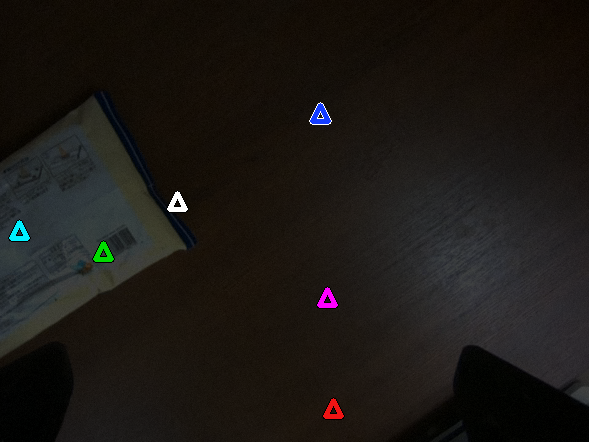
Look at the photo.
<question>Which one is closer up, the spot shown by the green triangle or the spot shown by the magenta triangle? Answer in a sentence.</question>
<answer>Comparing how far the spot shown by the green triangle and the spot shown by the magenta triangle are from the camera, the nearer is the spot shown by the green triangle.</answer>
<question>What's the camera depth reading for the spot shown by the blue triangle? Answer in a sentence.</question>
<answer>The z-distance from the camera to the spot shown by the blue triangle is 0.332 m.</answer>
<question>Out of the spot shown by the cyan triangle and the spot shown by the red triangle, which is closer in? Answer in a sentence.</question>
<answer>Of the two, the spot shown by the cyan triangle and the spot shown by the red triangle, the one nearest the camera is the spot shown by the cyan triangle.</answer>
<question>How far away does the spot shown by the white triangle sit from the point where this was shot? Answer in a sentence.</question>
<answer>The spot shown by the white triangle has a depth from the camera of 0.328 m.</answer>
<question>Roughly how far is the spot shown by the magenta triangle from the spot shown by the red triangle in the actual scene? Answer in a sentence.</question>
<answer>The spot shown by the magenta triangle and the spot shown by the red triangle sit about 0.117 m from each other.</answer>
